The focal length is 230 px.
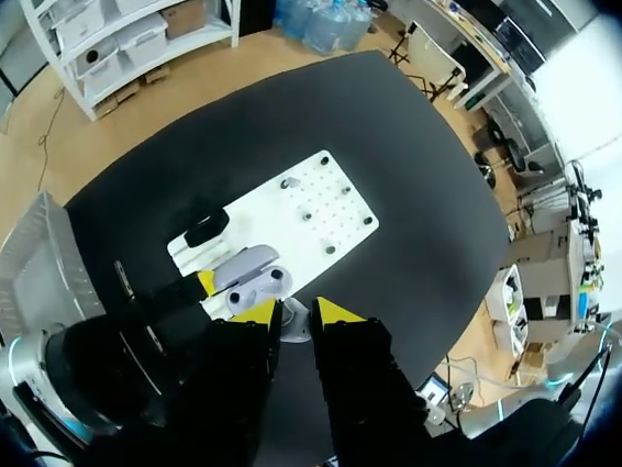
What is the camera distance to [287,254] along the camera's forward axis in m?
0.331

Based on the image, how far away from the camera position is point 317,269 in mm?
338

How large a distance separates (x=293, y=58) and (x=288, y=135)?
4.645 feet

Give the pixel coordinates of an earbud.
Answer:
[291,325]

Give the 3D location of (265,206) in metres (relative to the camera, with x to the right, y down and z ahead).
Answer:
(-0.067, -0.040, 0.334)

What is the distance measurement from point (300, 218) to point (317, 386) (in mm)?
270

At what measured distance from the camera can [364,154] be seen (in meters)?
0.400

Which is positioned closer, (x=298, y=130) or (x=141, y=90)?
(x=298, y=130)

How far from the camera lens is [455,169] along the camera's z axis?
1.517ft

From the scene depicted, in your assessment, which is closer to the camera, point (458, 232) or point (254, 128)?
point (254, 128)

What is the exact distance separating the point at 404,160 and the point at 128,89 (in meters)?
1.668

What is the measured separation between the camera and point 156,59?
89.5 cm

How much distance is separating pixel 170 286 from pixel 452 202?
516 mm

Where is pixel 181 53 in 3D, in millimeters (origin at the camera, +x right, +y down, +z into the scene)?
(-831, -1144, 978)

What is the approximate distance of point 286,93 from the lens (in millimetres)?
383

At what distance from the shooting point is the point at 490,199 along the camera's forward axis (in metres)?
0.488

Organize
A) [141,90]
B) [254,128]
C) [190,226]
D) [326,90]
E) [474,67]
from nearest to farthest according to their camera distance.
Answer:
[190,226], [254,128], [326,90], [141,90], [474,67]

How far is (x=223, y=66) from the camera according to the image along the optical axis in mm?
1166
